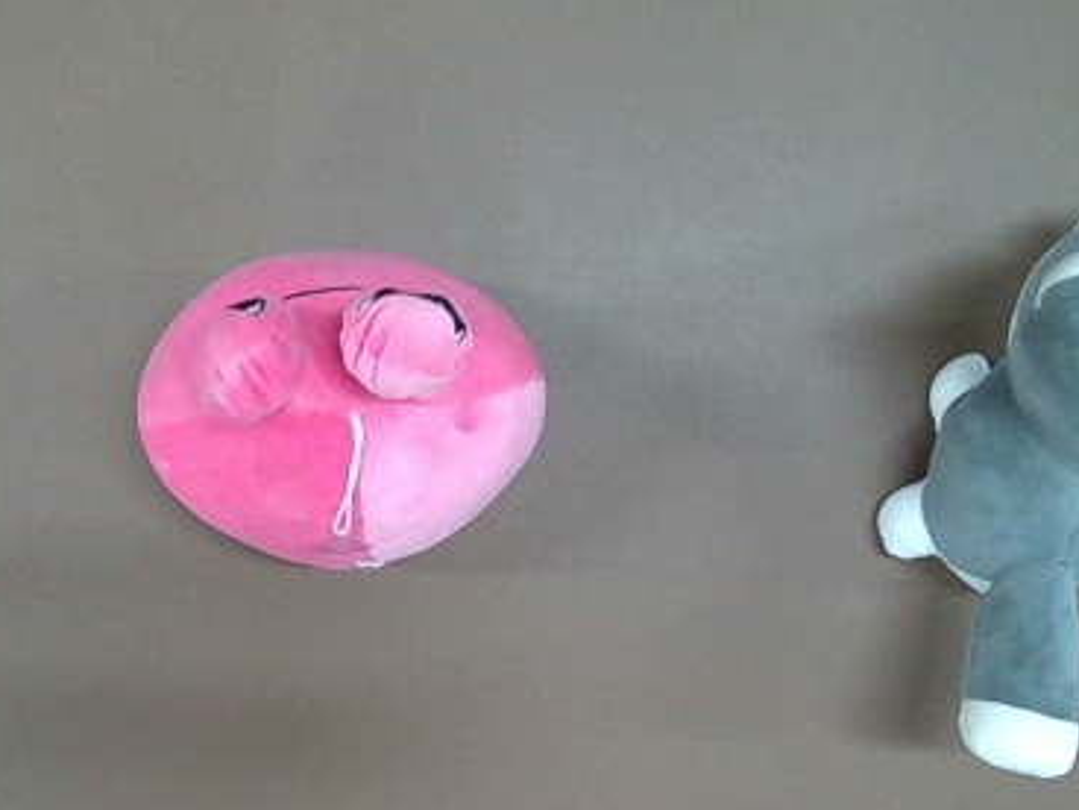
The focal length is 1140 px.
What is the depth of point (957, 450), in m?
0.56
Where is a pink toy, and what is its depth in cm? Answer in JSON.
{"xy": [335, 403], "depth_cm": 46.6}
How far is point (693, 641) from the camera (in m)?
0.63
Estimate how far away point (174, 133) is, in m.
0.60
